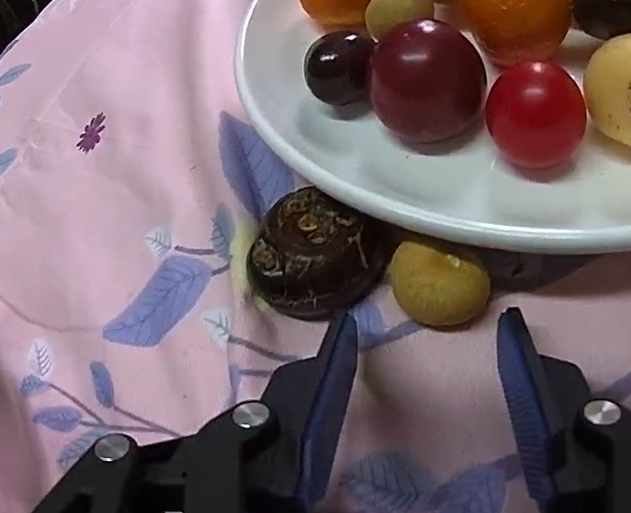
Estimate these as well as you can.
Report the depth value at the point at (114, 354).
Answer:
The camera is 17.2cm from the point at (114, 354).
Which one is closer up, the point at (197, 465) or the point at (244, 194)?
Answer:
The point at (197, 465) is in front.
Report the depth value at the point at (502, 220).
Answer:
Looks like 13.1cm.
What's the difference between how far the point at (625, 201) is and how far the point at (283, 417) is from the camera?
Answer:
Close to 3.0cm.
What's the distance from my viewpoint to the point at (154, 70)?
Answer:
26.8cm or so.
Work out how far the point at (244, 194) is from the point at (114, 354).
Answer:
8.0cm or so.
